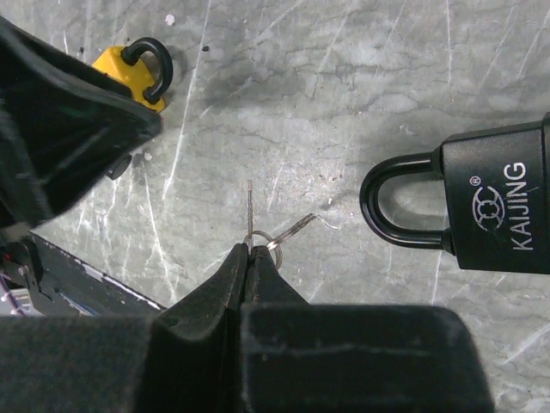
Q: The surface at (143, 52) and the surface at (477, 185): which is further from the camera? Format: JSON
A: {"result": "surface at (143, 52)"}
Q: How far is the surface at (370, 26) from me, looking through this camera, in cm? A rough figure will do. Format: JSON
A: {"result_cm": 16}
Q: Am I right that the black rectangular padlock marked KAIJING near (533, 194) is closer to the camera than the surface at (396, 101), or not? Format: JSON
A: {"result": true}
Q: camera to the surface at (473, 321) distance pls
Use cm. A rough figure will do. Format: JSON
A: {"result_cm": 18}
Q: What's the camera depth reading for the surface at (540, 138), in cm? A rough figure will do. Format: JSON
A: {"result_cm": 12}
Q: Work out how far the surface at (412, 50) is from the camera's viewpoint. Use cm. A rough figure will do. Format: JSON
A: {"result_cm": 15}
